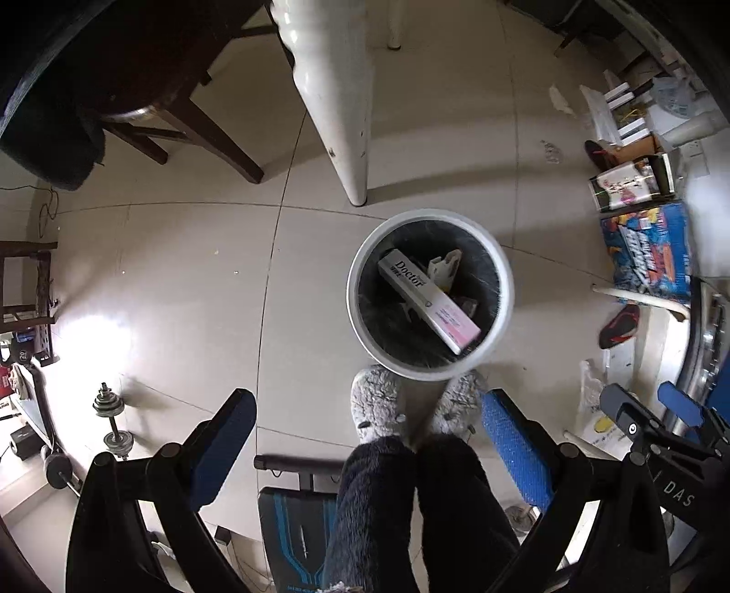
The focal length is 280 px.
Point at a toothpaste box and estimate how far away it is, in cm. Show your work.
Position in the image: (426, 298)
Edge pixels: (416, 310), (439, 288)
Size in the image = sqrt((439 - 416)**2 + (310 - 288)**2) = 32 px
Actual size ~ 5.0 cm
Distance from the camera = focal length * actual size / size in the image = 280 * 5.0 / 32 = 43.8 cm
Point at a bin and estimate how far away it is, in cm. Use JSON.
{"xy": [502, 273], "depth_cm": 37.6}
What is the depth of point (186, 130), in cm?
31.4
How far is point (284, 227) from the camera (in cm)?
62.6
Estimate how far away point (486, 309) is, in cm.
42.3
